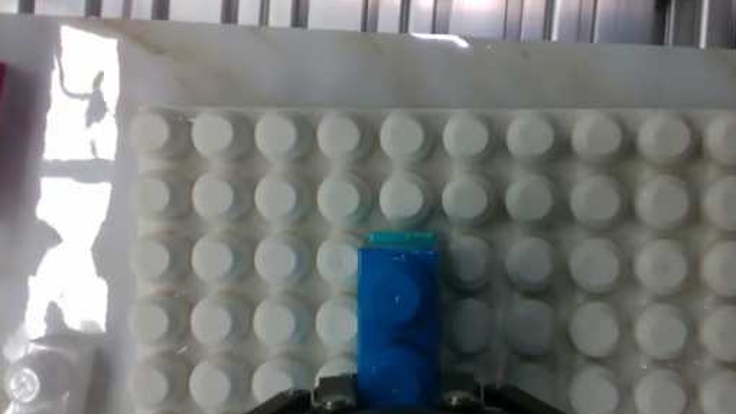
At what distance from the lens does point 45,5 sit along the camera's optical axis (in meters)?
0.391

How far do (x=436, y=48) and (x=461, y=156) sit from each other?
0.074 meters

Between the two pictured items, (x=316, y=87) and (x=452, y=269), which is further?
(x=316, y=87)

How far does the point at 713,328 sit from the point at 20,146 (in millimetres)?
389

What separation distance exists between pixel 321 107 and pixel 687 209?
0.200m

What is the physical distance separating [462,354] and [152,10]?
0.852ft

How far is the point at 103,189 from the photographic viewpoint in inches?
15.16

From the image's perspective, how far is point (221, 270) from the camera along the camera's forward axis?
1.109ft

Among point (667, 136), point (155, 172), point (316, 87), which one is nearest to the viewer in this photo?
point (667, 136)

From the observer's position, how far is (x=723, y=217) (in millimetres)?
308

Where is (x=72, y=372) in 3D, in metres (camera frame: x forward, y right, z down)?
(0.368, -0.160, 0.090)

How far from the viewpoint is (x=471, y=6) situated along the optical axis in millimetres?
363

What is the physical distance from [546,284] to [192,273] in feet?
0.598

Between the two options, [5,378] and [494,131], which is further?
[5,378]

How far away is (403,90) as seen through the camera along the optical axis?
0.364m

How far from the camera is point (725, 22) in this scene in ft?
1.141

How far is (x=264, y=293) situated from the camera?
34.3 centimetres

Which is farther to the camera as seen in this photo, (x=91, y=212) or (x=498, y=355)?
(x=91, y=212)

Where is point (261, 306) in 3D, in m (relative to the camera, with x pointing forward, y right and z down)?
(0.339, -0.054, 0.051)

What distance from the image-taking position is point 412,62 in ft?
1.193

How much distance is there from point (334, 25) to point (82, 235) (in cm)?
18.8

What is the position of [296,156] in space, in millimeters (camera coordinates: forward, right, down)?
(337, -36, -26)

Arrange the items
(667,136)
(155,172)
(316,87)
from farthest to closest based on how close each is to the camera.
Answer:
1. (316,87)
2. (155,172)
3. (667,136)
